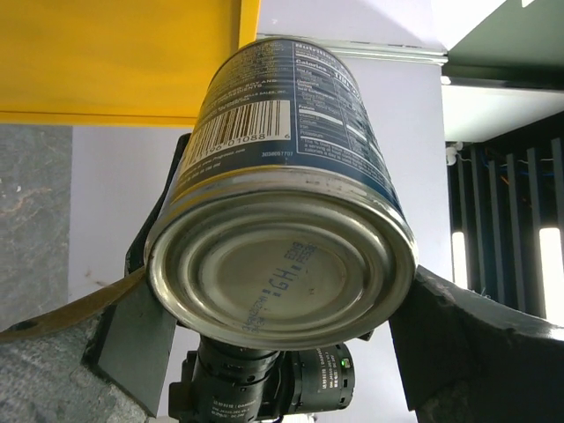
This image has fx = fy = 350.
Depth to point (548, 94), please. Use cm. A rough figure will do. The camera is 158 centimetres from point (548, 94).
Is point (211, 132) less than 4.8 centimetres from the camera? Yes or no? no
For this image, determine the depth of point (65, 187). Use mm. It's roughly 703 millimetres from the lens.
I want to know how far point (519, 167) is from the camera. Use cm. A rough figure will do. Estimated at 196 centimetres.
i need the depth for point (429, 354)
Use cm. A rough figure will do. Estimated at 10 centimetres.
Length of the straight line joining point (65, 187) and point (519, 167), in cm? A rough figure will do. Approximately 220 centimetres.
